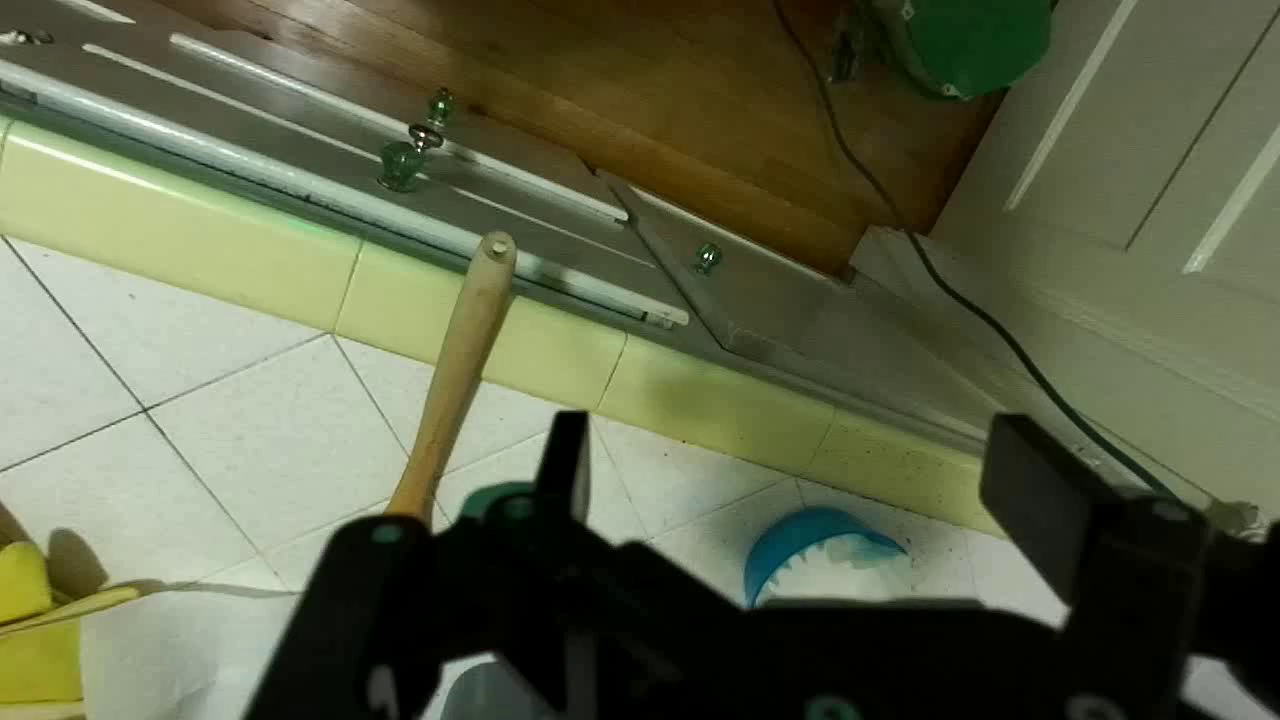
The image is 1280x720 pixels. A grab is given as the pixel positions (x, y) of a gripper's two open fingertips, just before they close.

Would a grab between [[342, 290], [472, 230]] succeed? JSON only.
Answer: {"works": false, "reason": "finger_hits_object"}

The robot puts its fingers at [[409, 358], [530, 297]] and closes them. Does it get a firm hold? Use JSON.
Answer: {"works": true}

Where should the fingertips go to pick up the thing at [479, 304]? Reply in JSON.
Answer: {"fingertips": [[415, 364], [489, 383]]}

